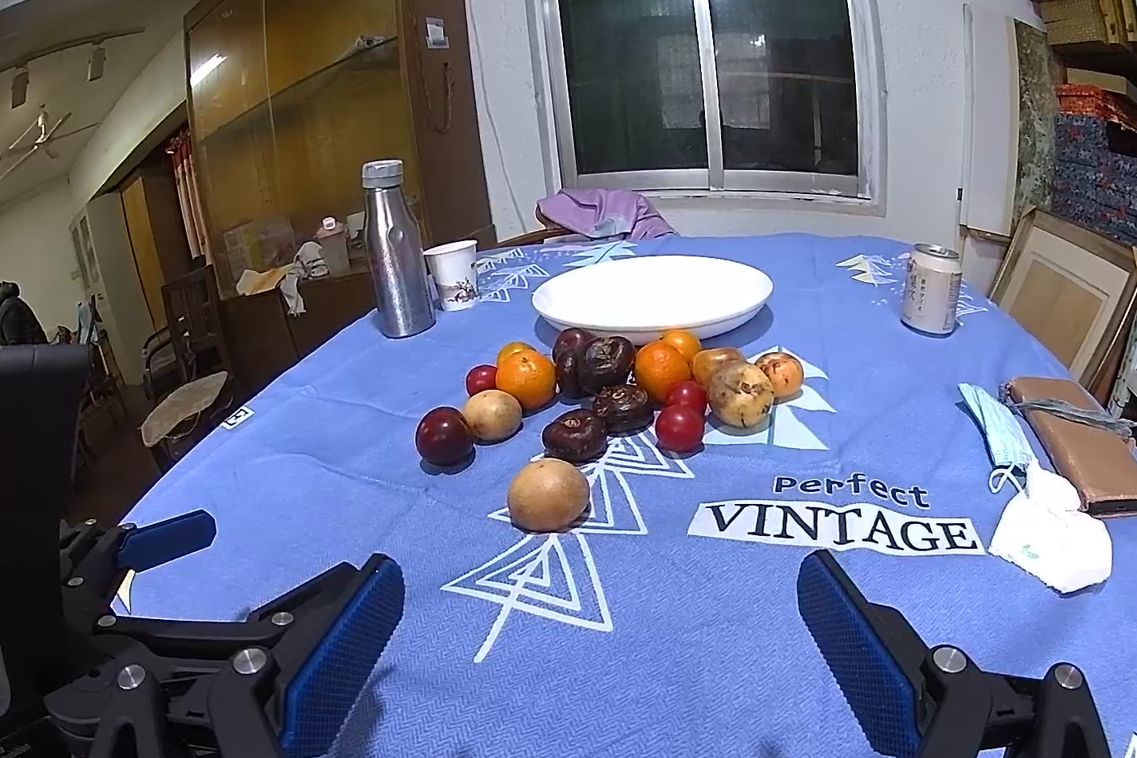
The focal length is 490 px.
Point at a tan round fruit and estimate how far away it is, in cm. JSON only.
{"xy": [548, 492], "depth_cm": 25.5}
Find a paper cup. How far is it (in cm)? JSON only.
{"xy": [450, 264], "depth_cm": 58.6}
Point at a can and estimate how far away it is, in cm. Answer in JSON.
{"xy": [934, 271], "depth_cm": 40.2}
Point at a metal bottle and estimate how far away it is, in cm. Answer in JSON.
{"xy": [393, 243], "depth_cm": 50.8}
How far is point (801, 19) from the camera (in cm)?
115.2
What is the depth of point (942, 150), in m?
1.142
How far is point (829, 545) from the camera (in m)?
0.223
